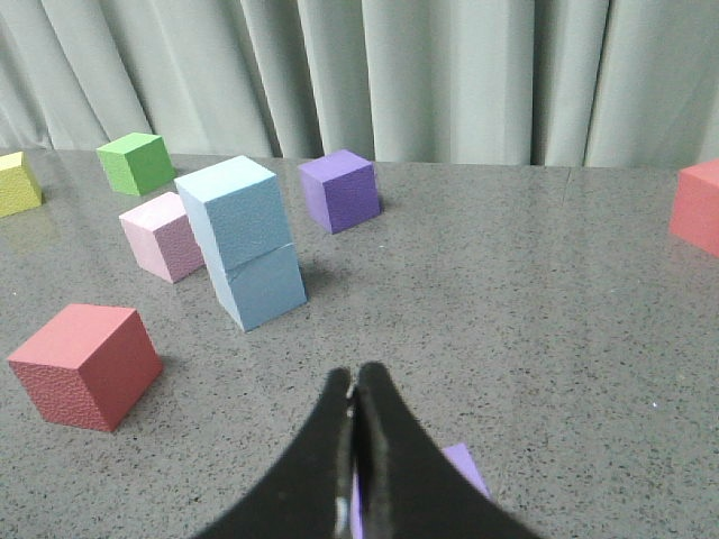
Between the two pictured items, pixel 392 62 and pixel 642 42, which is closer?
pixel 642 42

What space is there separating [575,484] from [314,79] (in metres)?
0.565

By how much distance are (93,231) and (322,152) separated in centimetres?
32.3

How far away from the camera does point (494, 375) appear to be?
377 mm

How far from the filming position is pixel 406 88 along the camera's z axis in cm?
67.1

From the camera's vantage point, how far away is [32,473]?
363 mm

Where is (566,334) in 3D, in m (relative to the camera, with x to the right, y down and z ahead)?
(0.152, 0.056, 0.400)

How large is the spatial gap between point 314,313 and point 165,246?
0.532 ft

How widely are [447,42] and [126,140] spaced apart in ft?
1.398

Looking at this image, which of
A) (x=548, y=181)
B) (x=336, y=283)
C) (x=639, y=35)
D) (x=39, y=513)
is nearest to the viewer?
(x=39, y=513)

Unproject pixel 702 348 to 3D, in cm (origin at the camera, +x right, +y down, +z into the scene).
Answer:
(23.1, 6.1, 37.1)

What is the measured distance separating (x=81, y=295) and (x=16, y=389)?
4.82 inches

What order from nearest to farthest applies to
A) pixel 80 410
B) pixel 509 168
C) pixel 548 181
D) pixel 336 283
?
1. pixel 80 410
2. pixel 336 283
3. pixel 548 181
4. pixel 509 168

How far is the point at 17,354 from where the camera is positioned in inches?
14.71

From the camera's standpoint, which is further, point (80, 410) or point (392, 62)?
point (392, 62)

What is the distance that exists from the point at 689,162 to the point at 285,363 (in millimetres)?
502

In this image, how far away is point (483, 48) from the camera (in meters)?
0.602

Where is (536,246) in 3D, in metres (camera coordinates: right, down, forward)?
(0.163, -0.009, 0.500)

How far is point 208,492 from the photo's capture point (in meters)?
0.331

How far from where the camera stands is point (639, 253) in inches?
18.51

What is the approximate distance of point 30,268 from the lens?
60.1 centimetres

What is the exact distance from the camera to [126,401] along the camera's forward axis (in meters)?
0.393

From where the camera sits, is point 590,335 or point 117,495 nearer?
point 117,495
